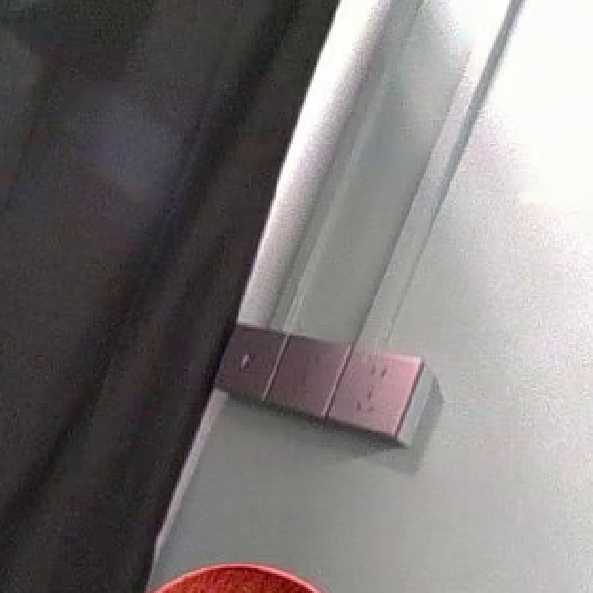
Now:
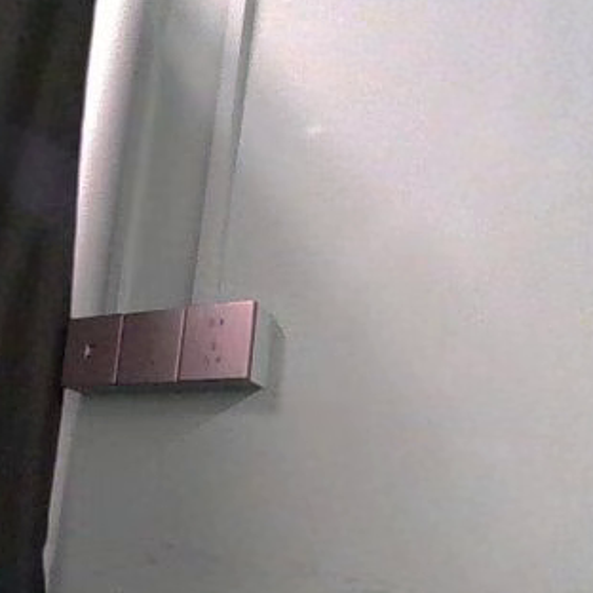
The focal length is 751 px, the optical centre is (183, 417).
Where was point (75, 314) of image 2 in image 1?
[241, 319]
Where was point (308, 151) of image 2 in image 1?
[520, 219]
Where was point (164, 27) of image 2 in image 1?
[403, 47]
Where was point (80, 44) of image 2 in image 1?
[314, 48]
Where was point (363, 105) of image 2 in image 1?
out of view
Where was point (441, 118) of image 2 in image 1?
out of view
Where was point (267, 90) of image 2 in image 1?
[493, 142]
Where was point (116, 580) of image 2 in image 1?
hidden
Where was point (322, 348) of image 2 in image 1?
[477, 426]
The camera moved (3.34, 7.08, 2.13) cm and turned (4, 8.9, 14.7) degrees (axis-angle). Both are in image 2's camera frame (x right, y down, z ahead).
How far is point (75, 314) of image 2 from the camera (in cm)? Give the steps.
In image 1: (241, 319)
Lens distortion: small
Corrected for the turn = (241, 319) rotated by (-4, -8.9, -14.7) degrees = (105, 375)
Disparity in y = 375 − 314 = 61 px
Pixels from centre = 375 − 417 = -42 px
Depth = (focal length × move down − pixels from centre × move ahead) / disparity = (751 × 7.08 − (-42) × 2.13) / 61 = (5317.08 − (-89.46)) / 61 = 5406.54 / 61 = 88.6 cm
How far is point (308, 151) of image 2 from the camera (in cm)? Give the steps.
In image 1: (520, 219)
Lens distortion: small
Corrected for the turn = (520, 219) rotated by (-4, -8.9, -14.7) degrees = (335, 223)
Disparity in y = 223 − 151 = 72 px
Pixels from centre = 223 − 417 = -194 px
Depth = (focal length × move down − pixels from centre × move ahead) / disparity = (751 × 7.08 − (-194) × 2.13) / 72 = (5317.08 − (-413.22)) / 72 = 5730.3 / 72 = 79.6 cm
